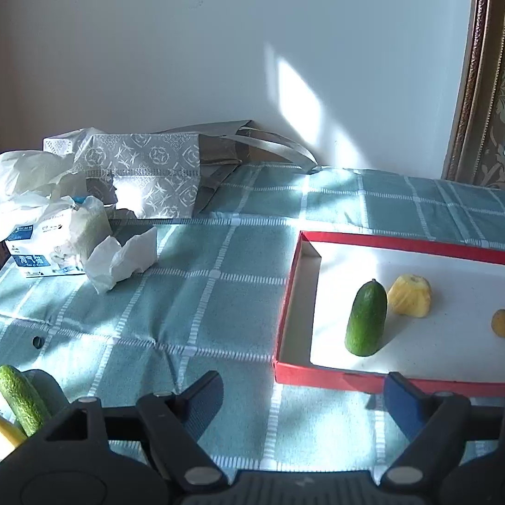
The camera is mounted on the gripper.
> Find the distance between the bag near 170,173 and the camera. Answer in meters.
0.440 m
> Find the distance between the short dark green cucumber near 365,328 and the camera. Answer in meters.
0.292 m
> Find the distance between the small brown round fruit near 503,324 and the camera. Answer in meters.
0.318 m
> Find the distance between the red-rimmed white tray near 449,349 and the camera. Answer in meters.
0.320 m
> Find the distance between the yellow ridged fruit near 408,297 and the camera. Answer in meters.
0.331 m
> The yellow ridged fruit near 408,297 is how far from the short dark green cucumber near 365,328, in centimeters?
6.9 cm
